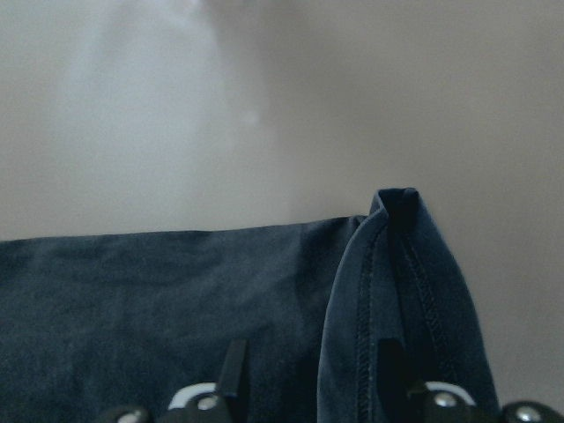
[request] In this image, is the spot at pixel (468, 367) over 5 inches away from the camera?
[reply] Yep
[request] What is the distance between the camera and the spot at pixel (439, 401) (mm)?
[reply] Close to 105 millimetres.
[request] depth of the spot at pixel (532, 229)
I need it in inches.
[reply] The camera is 9.7 inches from the spot at pixel (532, 229).
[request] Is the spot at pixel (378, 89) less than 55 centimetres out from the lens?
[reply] Yep
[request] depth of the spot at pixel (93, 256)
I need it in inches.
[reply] I'd estimate 8.8 inches.
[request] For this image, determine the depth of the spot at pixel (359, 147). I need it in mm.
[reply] Approximately 278 millimetres.
